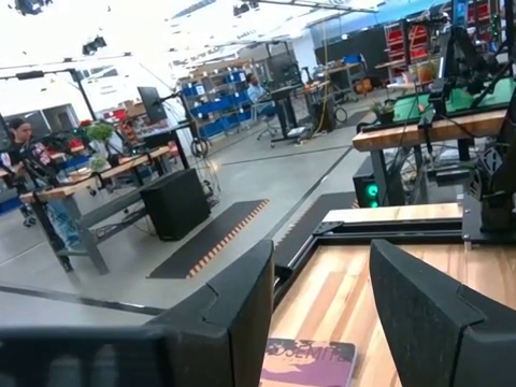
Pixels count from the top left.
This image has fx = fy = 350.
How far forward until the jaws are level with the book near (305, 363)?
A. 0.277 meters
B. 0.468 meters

A.

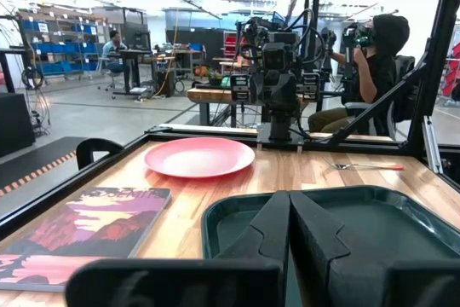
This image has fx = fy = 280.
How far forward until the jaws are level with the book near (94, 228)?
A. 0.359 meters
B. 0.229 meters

B.

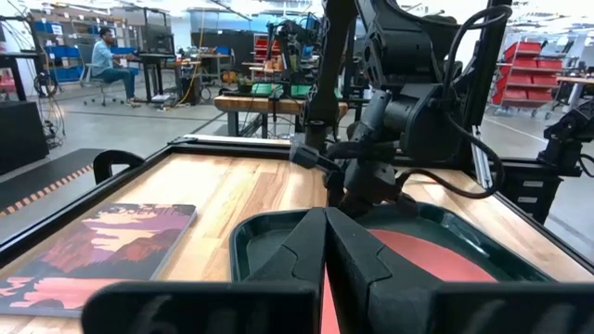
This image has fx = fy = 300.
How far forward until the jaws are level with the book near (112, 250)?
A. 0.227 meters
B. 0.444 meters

A.

